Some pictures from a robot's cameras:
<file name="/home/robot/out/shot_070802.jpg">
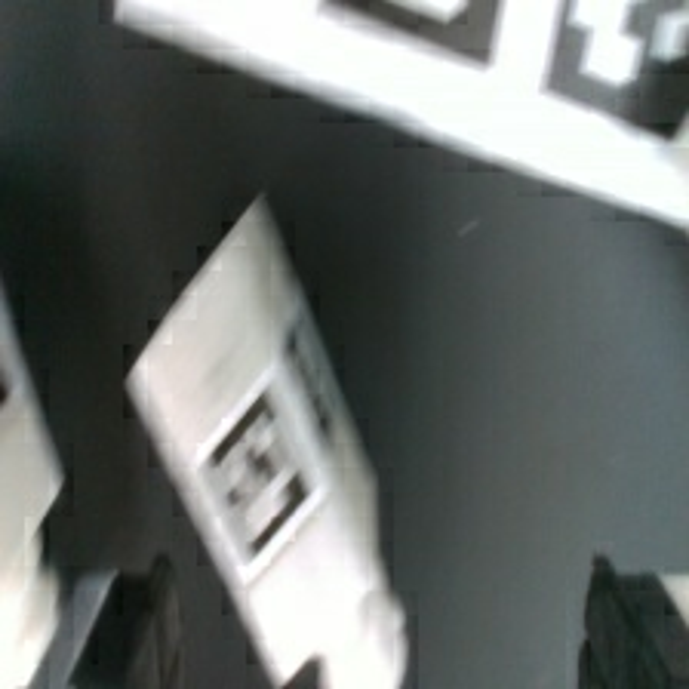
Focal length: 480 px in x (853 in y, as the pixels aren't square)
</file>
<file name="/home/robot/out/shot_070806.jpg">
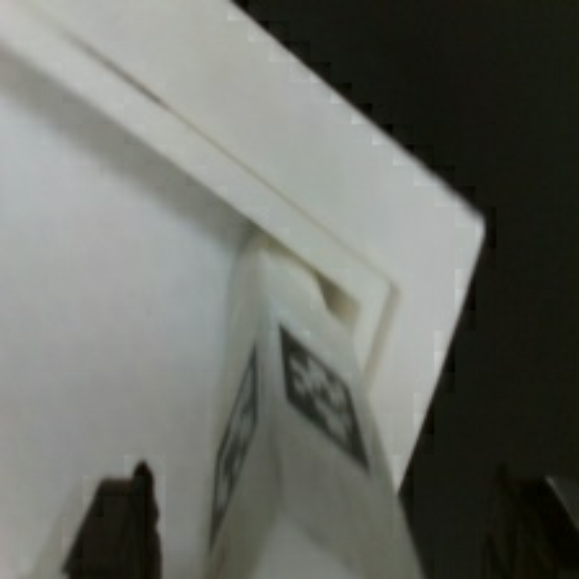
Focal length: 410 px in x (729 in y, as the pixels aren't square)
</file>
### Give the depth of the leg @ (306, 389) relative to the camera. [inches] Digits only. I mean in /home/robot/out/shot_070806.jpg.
3.2

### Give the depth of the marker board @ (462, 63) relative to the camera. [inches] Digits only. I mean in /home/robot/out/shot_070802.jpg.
5.3

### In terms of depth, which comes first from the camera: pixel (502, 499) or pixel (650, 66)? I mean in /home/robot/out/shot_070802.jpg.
pixel (650, 66)

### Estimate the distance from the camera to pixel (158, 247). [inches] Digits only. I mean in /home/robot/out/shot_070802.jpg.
5.7

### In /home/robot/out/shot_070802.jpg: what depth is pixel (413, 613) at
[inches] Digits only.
6.6

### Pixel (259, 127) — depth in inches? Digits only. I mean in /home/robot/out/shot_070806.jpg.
4.3

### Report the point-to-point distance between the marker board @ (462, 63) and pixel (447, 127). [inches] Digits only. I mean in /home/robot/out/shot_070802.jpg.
0.4

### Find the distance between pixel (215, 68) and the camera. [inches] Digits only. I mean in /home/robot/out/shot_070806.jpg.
4.1

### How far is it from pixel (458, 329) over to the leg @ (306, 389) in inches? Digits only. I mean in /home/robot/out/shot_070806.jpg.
4.0

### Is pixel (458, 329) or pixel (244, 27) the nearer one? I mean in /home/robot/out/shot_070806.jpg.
pixel (244, 27)

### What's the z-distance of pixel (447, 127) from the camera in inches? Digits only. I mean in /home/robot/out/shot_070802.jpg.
5.4

